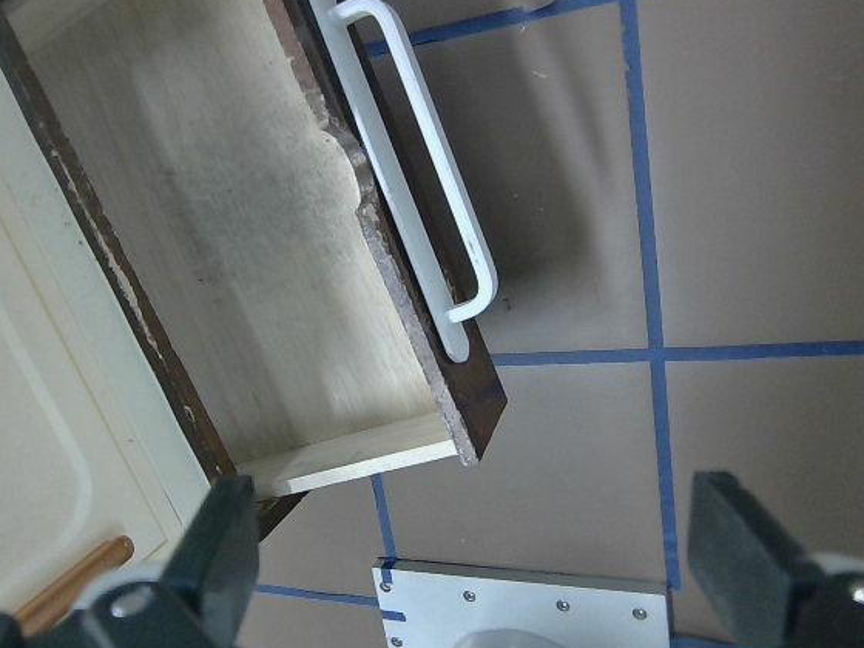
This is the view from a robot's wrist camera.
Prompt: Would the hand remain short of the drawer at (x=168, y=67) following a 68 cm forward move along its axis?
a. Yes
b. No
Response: b

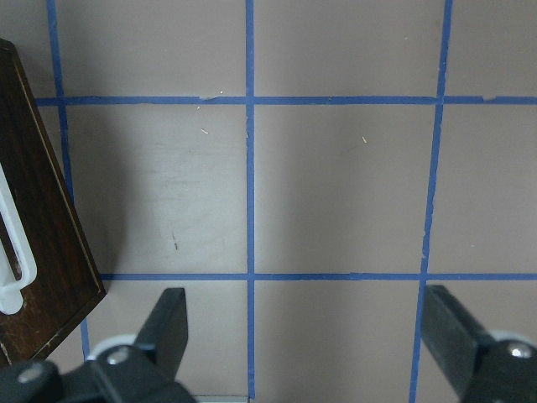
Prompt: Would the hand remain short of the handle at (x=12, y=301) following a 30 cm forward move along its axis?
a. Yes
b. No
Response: b

